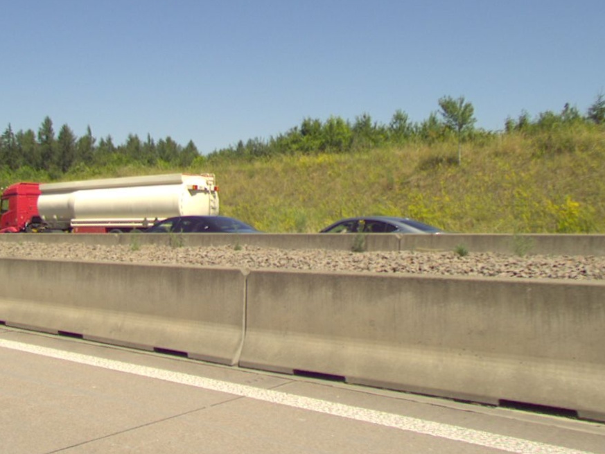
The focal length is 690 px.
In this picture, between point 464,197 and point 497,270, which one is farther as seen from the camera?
point 464,197

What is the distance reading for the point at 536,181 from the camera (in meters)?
32.2

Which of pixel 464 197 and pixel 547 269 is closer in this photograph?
pixel 547 269

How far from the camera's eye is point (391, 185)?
1430 inches

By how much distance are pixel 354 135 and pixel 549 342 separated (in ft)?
129

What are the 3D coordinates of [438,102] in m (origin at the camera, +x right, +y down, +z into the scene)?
(6.62, -5.96, 35.15)

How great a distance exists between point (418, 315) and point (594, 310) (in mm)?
1436

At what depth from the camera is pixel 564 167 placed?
1275 inches

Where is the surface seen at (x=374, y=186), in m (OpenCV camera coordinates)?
(3.71, -2.10, 37.07)

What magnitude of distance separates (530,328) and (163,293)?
4.16 meters

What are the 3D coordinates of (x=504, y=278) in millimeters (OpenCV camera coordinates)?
(2039, 503, 7354)

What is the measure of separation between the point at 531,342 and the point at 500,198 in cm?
2735

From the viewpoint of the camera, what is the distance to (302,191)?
39.7 meters

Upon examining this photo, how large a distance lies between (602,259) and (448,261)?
5.19 ft

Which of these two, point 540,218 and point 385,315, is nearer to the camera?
point 385,315

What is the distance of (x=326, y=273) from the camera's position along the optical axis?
27.9ft

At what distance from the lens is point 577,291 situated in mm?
5720

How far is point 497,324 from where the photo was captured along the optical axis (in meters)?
6.02

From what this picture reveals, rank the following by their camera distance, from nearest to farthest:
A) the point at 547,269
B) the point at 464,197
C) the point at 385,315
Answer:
the point at 385,315 → the point at 547,269 → the point at 464,197

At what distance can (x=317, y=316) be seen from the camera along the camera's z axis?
22.8ft

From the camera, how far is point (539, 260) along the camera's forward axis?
7.76 meters

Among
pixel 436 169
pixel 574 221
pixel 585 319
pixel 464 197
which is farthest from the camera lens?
pixel 436 169

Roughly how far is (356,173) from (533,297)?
33.6m
